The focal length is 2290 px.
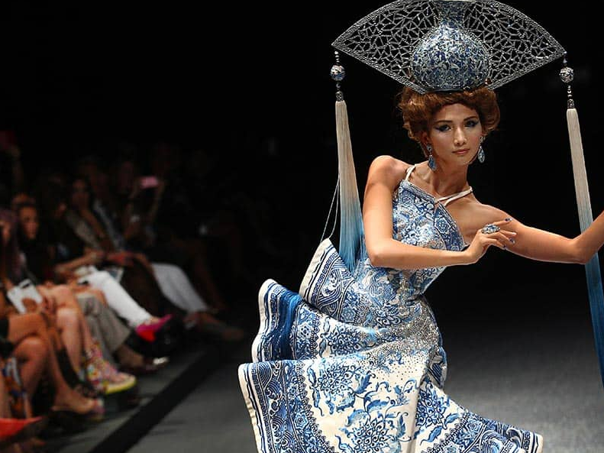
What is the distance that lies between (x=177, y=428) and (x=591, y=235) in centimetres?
463

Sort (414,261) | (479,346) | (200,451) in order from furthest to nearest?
(479,346)
(200,451)
(414,261)

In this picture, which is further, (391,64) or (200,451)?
(200,451)

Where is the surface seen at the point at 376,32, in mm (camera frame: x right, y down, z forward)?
(213, -552, 6532)

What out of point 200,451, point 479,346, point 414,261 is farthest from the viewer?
point 479,346

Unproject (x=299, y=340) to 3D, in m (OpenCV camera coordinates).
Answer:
(-0.01, 0.33, 6.55)

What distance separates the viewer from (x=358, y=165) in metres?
7.07

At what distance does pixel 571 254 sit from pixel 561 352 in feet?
17.5

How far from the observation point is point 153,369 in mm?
11962

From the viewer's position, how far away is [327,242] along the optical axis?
675 cm

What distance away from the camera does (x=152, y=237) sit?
13.6 metres

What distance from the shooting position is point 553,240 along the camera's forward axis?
6502 millimetres

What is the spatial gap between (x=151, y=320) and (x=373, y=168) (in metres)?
5.13

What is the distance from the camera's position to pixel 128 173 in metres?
13.1

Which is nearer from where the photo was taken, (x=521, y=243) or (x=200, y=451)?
(x=521, y=243)

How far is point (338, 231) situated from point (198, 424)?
139 inches

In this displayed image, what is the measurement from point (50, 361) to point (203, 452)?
0.75m

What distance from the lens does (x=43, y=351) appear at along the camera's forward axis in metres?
9.42

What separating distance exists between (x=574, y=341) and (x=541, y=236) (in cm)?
568

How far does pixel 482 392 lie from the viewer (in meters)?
10.4

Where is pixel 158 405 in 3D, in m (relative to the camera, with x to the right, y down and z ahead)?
(-0.70, 0.87, 11.13)

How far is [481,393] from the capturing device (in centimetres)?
1034

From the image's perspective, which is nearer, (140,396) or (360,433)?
(360,433)
